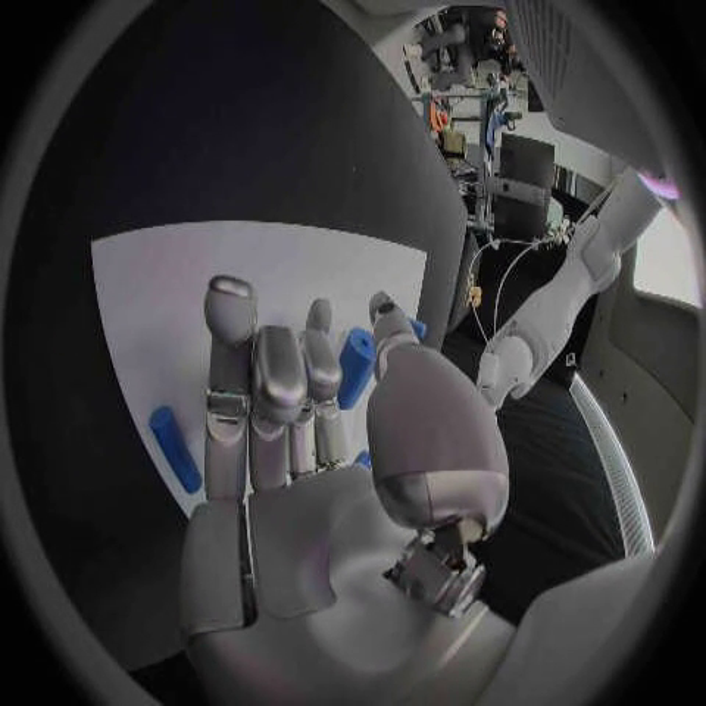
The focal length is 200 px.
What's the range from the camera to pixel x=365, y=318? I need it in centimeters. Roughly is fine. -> 22 centimeters
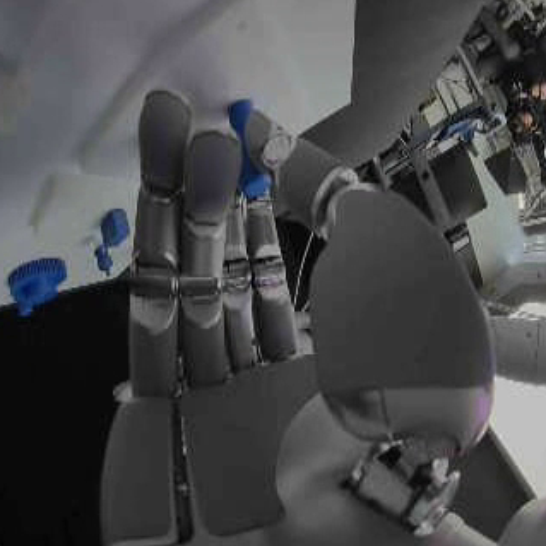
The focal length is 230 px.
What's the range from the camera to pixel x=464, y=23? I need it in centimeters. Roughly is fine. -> 11 centimeters
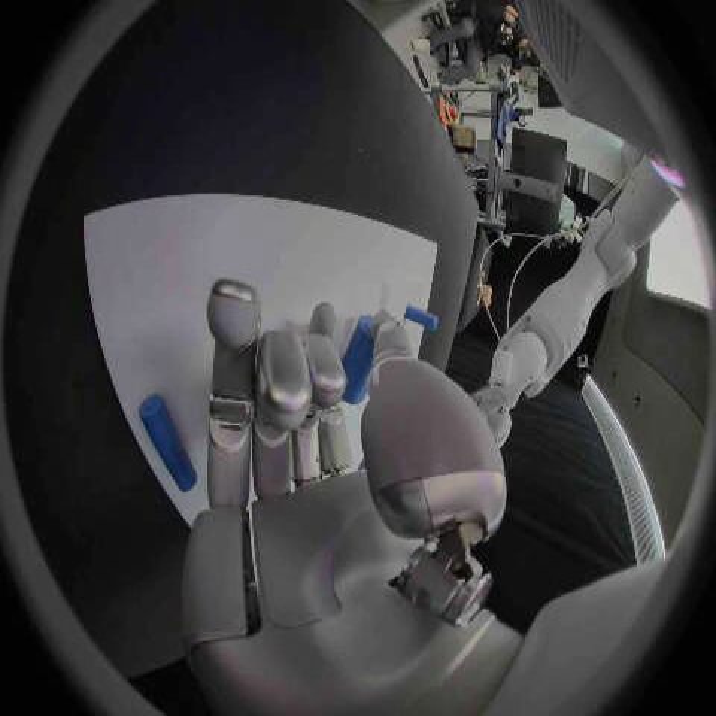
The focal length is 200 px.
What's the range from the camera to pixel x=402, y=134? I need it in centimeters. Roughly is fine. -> 16 centimeters
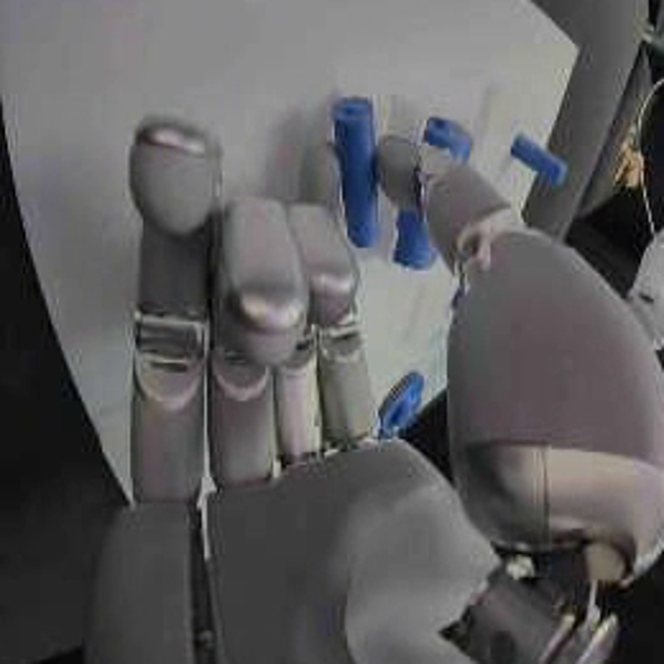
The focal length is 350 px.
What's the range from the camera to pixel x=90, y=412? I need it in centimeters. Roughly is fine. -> 14 centimeters
